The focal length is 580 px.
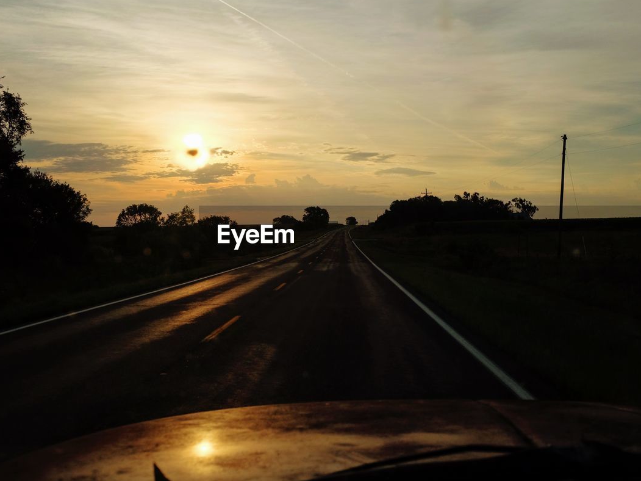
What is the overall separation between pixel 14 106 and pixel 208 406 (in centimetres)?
4092

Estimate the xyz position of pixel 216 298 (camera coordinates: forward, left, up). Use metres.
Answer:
(17.84, 3.24, -1.81)

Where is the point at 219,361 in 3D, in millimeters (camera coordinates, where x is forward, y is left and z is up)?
(8422, 1483, -1774)

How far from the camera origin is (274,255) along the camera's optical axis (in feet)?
187

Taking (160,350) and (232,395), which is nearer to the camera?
(232,395)

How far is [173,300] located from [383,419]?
1459 cm

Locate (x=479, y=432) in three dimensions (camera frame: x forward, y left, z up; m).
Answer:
(3.17, -0.87, -1.05)

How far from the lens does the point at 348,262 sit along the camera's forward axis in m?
41.0

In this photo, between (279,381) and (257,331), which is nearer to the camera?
(279,381)

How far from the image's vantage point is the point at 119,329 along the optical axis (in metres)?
11.7

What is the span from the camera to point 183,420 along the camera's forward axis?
4.08 meters

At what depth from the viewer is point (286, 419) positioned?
12.9 feet

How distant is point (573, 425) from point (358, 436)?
121cm

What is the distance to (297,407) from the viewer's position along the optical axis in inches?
174

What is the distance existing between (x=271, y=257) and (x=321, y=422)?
49.1 meters

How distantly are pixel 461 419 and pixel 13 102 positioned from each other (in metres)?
43.7

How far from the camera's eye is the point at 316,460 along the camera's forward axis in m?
2.76

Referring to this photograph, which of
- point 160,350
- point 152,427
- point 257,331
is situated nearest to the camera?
point 152,427

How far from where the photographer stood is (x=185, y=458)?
117 inches

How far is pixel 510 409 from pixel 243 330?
811 cm

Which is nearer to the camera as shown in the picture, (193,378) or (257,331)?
(193,378)

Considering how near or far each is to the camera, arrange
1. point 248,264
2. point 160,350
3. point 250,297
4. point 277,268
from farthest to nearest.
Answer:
point 248,264 > point 277,268 > point 250,297 > point 160,350

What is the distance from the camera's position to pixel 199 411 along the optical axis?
5.82 meters
